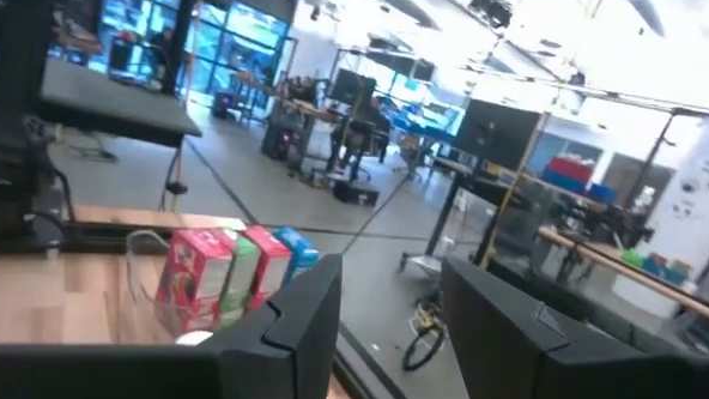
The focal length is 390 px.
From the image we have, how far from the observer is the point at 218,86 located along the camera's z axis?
5.111 m

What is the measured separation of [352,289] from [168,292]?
221.2 cm

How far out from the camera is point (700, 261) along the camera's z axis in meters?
2.842

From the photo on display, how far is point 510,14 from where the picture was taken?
420.6cm

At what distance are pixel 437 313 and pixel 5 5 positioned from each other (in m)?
2.480

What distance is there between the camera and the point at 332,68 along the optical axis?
5076 mm

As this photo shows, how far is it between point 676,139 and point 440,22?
2.806 meters

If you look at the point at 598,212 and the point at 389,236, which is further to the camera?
the point at 389,236

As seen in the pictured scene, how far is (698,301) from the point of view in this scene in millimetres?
1956

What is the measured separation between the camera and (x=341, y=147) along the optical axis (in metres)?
4.772

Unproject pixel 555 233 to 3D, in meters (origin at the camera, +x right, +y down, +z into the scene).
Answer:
(1.284, 0.215, 2.435)

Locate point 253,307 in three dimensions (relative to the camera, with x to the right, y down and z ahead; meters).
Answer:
(-0.140, 0.150, 0.541)

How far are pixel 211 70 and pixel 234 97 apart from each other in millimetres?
436

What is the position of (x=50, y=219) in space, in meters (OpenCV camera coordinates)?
(-0.451, 0.030, 0.582)

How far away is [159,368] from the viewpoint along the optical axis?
0.034 m

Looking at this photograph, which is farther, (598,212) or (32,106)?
(598,212)

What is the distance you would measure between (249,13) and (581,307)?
16.015ft

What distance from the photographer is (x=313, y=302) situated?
75mm

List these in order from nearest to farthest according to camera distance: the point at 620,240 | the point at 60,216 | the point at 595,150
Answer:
the point at 60,216, the point at 620,240, the point at 595,150

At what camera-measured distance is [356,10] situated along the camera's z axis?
4.971 m

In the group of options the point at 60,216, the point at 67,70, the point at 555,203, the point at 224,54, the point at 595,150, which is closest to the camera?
the point at 60,216

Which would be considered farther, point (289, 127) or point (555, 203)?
point (289, 127)

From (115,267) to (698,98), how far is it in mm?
4577
